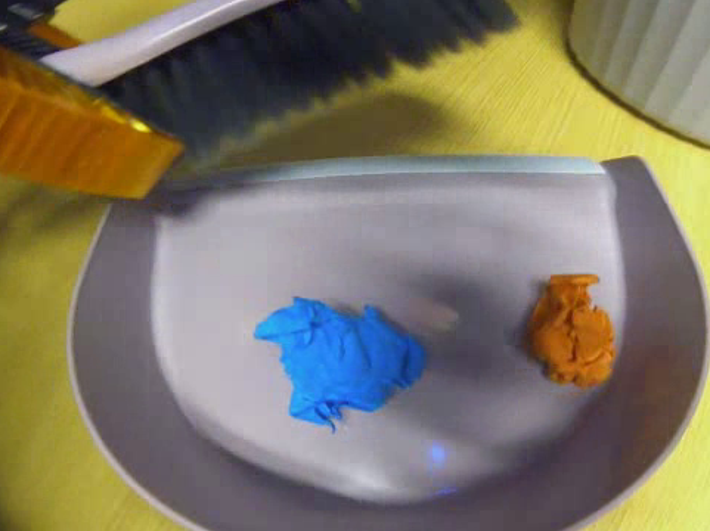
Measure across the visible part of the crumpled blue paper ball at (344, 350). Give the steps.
Real size ≈ 4.4 cm
Opposite edges: (286, 377), (396, 326)
Size in the image = √((396 − 286)² + (377 − 326)²) = 121 px
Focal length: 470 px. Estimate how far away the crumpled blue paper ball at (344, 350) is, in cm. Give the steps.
Distance from the camera = focal length × real size / size in the image = 470 × 4.4 / 121 = 17.1 cm
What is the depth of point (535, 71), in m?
0.24
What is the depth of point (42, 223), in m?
0.22
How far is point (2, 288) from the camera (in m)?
0.20
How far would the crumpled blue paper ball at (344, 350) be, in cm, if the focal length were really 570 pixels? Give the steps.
Distance from the camera = focal length × real size / size in the image = 570 × 4.4 / 121 = 20.7 cm
